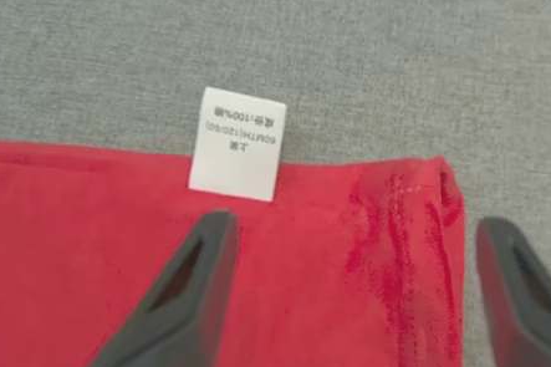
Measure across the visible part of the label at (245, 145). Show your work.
Real span ~ 2.6 cm
Opposite edges: (195, 137), (280, 151)
Span in the image = sqrt((280 - 195)**2 + (151 - 137)**2) = 86 px
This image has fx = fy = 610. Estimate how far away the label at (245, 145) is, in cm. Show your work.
Depth = focal length * real span / span in the image = 610 * 2.6 / 86 = 18.4 cm
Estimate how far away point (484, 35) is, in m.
0.220
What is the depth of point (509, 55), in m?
0.216
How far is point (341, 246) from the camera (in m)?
0.182
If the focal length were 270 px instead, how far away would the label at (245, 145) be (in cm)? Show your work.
Depth = focal length * real span / span in the image = 270 * 2.6 / 86 = 8.2 cm
